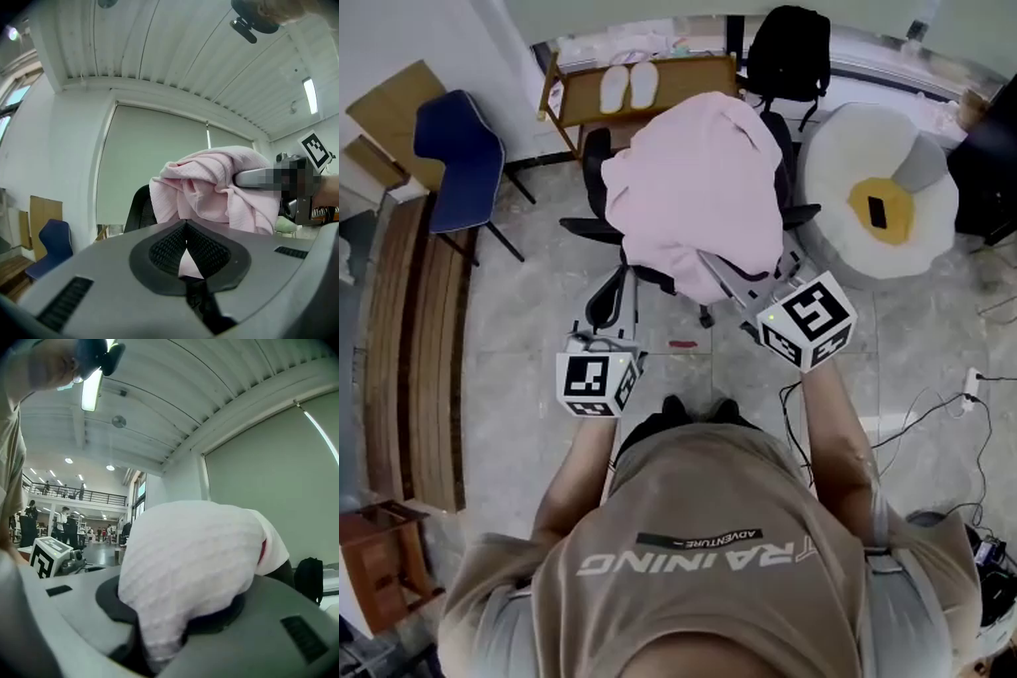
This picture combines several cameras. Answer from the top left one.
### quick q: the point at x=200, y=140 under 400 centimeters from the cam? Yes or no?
yes

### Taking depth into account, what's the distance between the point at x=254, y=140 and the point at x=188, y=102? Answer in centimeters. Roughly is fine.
230

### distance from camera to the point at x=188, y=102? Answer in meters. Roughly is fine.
1.61

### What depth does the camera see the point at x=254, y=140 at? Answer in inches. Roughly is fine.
90

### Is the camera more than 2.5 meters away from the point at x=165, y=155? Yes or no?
no

